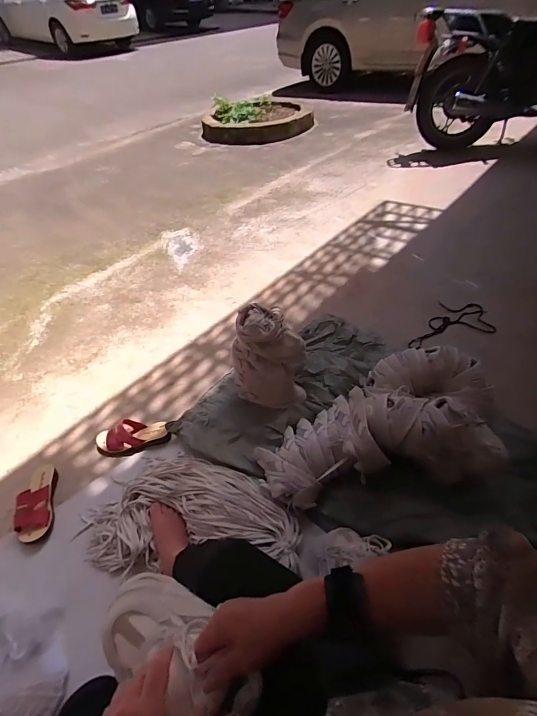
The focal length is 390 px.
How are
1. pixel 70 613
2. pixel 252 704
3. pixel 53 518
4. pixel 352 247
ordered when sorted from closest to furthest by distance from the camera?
pixel 252 704 → pixel 70 613 → pixel 53 518 → pixel 352 247

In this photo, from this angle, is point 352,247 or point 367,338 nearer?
point 367,338

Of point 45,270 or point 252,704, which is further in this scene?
point 45,270

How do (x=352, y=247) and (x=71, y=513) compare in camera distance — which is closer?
(x=71, y=513)

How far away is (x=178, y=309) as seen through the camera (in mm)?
1800

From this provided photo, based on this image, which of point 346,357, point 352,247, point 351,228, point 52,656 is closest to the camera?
point 52,656

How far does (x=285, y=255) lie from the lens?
7.019 ft

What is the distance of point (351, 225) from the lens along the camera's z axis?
7.941 feet

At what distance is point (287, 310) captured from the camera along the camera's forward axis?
5.739ft

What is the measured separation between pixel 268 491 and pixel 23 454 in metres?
0.818

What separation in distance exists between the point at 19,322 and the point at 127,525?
130.6 centimetres

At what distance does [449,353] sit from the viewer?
114.2 centimetres

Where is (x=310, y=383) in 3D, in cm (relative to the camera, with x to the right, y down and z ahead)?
(14.5, 8.7, 134.0)

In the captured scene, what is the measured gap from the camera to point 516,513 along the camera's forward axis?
90.5 centimetres

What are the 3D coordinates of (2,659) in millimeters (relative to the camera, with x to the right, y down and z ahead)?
(-506, 573, 734)

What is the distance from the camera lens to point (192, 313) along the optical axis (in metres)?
1.765

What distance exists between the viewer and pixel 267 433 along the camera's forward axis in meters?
1.202

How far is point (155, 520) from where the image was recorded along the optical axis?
955 millimetres

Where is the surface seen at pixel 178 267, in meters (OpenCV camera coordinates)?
(-0.486, -0.488, 2.089)

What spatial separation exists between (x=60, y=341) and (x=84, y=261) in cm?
77.0

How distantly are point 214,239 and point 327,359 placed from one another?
1.336 m

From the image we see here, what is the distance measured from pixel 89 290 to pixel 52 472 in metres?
1.128

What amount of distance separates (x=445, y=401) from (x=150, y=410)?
36.33 inches
